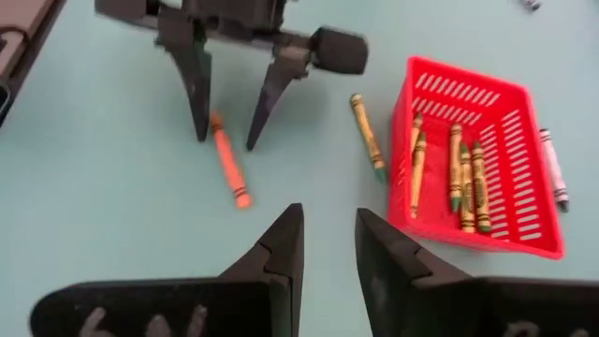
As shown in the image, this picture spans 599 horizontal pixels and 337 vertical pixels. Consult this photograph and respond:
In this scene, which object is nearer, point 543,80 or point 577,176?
point 577,176

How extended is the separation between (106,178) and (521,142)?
1.082ft

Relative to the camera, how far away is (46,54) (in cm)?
25.7

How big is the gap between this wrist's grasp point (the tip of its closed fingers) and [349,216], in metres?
0.14

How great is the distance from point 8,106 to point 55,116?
3.4 cm

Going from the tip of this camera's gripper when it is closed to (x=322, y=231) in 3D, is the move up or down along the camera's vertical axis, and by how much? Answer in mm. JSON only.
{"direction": "down", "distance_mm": 28}

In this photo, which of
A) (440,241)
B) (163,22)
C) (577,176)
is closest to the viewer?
(163,22)

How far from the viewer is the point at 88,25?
27.8 cm

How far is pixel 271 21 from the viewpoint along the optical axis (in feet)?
0.67

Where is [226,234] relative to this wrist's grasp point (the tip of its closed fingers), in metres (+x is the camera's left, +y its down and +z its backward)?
(0.066, 0.028, -0.112)

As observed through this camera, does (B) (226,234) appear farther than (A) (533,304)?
Yes

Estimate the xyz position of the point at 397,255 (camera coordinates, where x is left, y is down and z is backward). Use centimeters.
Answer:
(-2.2, 2.0, -7.1)

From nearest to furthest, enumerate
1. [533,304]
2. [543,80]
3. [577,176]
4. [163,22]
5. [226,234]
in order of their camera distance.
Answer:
1. [533,304]
2. [163,22]
3. [226,234]
4. [577,176]
5. [543,80]

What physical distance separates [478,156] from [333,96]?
146 millimetres

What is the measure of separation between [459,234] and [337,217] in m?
0.09

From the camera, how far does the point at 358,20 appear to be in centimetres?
35.2

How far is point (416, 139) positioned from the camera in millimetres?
274

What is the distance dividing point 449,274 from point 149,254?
20.1 cm

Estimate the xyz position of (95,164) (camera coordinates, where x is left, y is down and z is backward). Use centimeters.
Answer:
(15.5, -0.5, -22.6)

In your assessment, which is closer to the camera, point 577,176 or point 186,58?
point 186,58

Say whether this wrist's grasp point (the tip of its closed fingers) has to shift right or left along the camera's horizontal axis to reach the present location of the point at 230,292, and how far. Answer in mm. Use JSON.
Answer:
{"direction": "left", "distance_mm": 19}

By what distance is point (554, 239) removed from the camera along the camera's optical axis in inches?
8.07

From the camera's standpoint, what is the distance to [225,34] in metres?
0.21

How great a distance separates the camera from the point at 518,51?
379 mm

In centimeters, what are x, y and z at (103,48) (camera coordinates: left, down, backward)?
(17.9, -11.0, -27.1)

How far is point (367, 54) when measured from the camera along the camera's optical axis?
21.1 cm

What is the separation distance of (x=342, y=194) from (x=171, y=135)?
0.484 ft
